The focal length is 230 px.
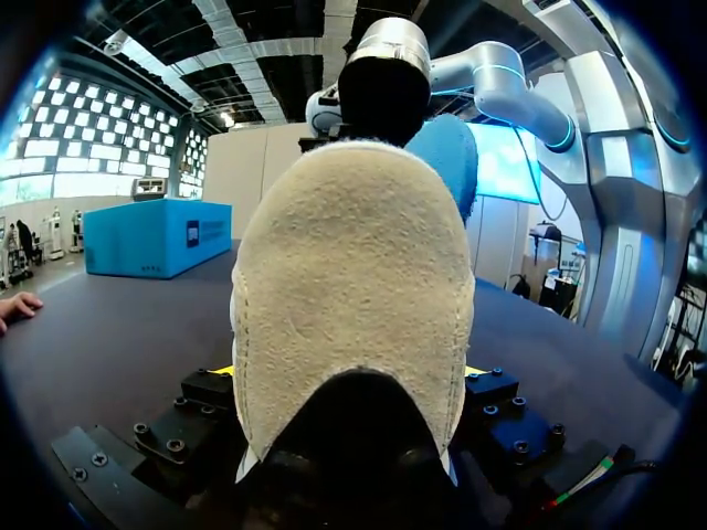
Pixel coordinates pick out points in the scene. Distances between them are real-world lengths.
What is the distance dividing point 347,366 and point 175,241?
43.2cm

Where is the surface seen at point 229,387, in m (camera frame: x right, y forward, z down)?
(-0.043, 0.066, 0.041)

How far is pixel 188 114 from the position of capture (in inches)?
166.62

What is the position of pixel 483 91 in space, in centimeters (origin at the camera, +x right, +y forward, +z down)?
(26.0, 30.2, -35.4)

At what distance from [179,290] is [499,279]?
9.572 ft

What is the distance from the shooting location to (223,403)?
0.196 feet

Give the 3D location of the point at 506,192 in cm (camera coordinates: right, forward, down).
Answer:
(123.7, 149.4, -62.1)

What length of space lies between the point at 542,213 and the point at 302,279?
3257 mm

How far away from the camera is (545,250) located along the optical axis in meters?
2.06

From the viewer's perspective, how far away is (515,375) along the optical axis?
5.67 inches

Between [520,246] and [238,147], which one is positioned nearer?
[238,147]

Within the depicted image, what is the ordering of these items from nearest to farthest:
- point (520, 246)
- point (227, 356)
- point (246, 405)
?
point (246, 405) < point (227, 356) < point (520, 246)

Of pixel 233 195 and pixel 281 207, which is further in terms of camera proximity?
pixel 233 195

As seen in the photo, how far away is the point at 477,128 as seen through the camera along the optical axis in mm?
1514

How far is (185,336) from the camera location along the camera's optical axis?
0.17m

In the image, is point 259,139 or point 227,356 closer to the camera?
point 227,356

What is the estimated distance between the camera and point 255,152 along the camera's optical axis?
2.16m

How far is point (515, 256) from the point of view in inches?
92.67

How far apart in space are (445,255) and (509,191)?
1.99 metres

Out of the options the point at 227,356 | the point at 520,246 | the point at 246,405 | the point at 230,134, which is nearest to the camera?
the point at 246,405

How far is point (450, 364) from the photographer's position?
50 mm

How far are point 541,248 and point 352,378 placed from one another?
3097 mm

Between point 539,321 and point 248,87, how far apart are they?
5.83m
